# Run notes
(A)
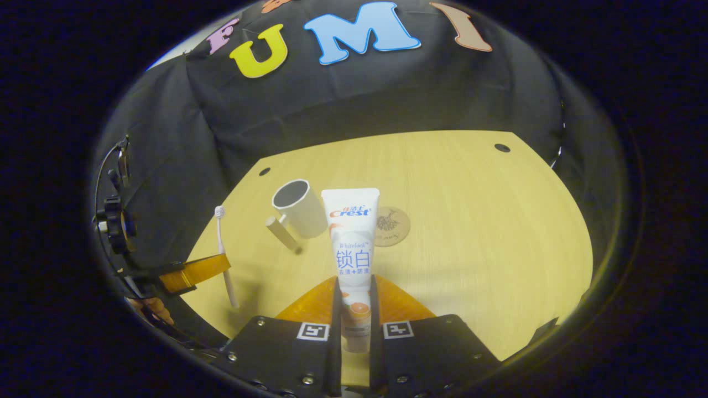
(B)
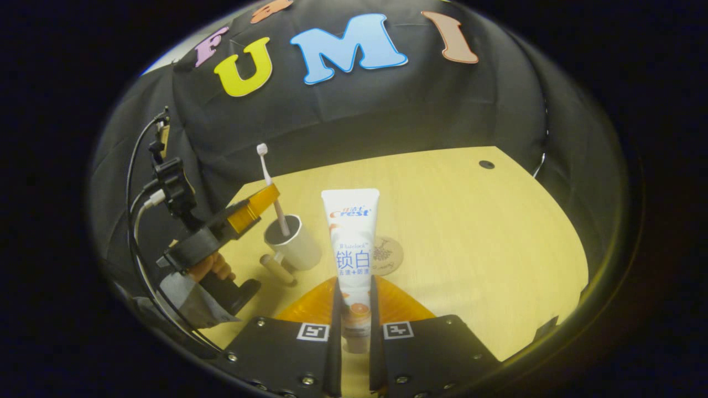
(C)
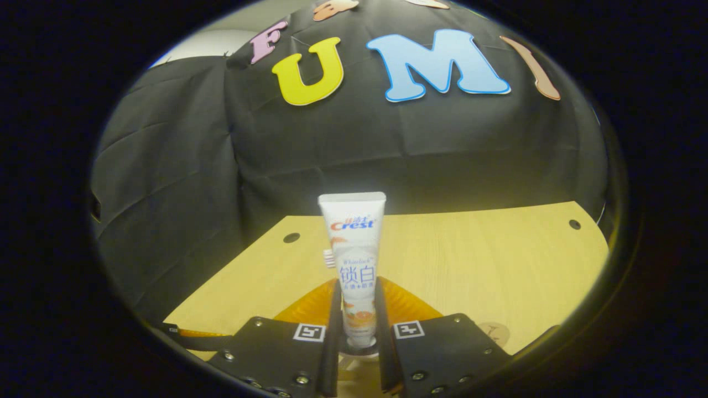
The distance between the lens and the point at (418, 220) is 46.8 centimeters.
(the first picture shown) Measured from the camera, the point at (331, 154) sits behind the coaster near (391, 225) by 28.8 centimeters.
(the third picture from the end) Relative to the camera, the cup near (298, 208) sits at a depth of 28.9 centimeters.
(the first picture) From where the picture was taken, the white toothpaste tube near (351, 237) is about 11.8 centimeters away.
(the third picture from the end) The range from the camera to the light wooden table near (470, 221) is 28.3 centimeters.
